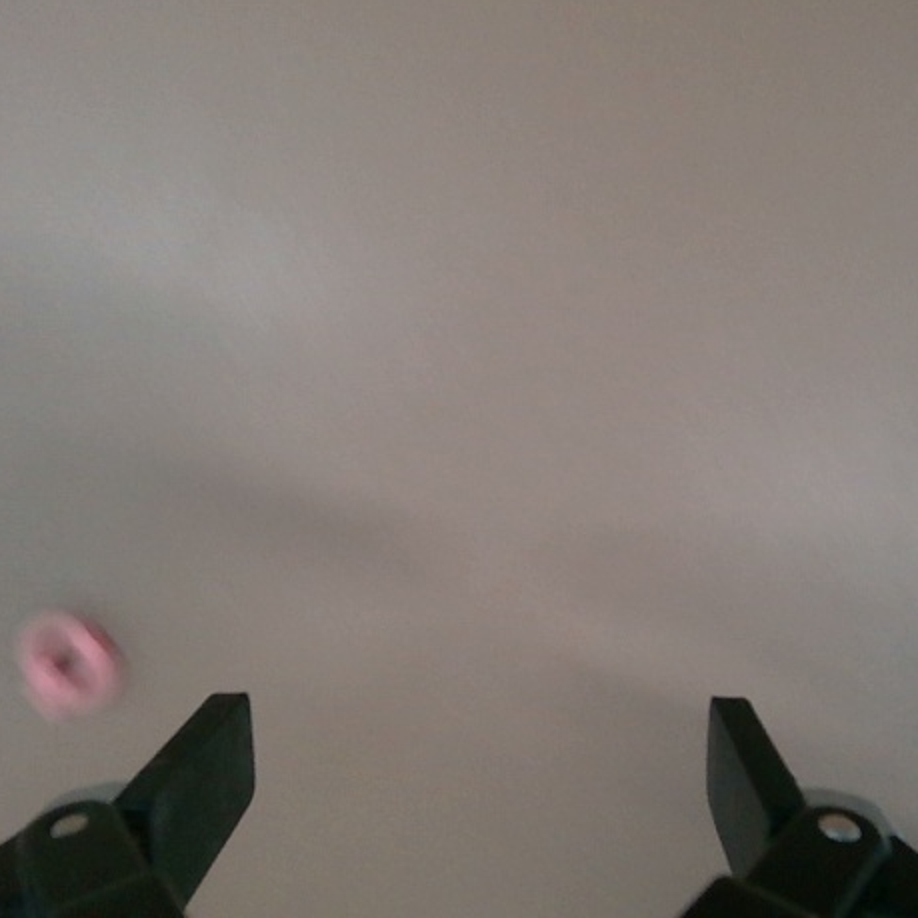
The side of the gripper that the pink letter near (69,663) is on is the left.
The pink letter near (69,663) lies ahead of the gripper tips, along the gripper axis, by 15.3 cm.
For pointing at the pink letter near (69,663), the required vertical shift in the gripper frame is down.
